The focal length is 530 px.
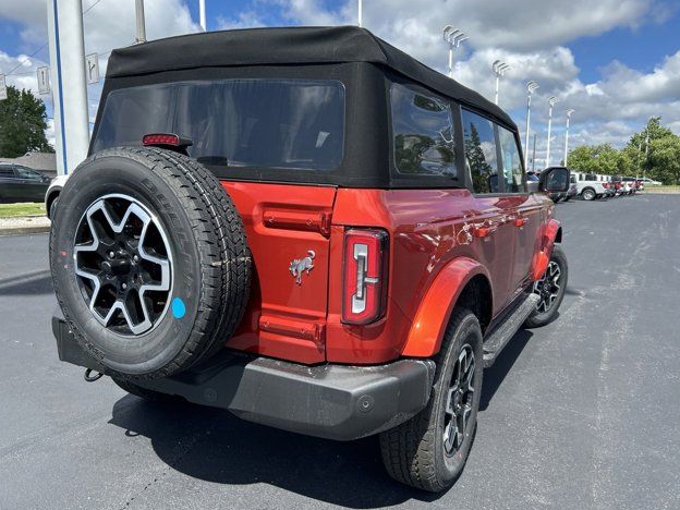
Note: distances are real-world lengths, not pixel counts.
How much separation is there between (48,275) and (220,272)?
6159 mm

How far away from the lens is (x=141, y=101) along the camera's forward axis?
284 cm

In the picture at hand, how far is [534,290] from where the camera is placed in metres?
5.06

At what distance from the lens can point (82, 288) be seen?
2332 millimetres

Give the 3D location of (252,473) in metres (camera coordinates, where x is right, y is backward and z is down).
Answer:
(-0.45, -2.72, 1.12)

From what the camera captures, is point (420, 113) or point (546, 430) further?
point (546, 430)

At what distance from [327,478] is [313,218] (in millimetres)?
1403

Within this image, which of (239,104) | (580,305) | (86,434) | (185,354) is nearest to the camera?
(185,354)

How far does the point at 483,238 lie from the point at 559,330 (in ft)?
9.26

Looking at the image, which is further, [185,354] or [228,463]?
[228,463]

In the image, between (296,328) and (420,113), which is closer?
(296,328)

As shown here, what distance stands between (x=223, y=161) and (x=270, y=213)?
0.44 metres

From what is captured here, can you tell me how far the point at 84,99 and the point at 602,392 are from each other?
1285 cm

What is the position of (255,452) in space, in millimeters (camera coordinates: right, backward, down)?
(-465, -2916, 1089)

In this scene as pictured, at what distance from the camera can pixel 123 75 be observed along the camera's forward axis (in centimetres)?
291

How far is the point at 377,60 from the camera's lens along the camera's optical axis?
2.22 m

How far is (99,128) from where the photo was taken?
301 cm

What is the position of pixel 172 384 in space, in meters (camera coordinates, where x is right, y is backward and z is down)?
(-0.74, -2.34, 0.57)

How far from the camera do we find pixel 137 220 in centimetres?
219

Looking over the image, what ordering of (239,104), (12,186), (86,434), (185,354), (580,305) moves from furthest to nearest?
1. (12,186)
2. (580,305)
3. (86,434)
4. (239,104)
5. (185,354)

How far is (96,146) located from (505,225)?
257 centimetres

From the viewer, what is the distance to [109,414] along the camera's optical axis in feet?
10.8

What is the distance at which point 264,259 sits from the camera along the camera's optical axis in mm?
2236
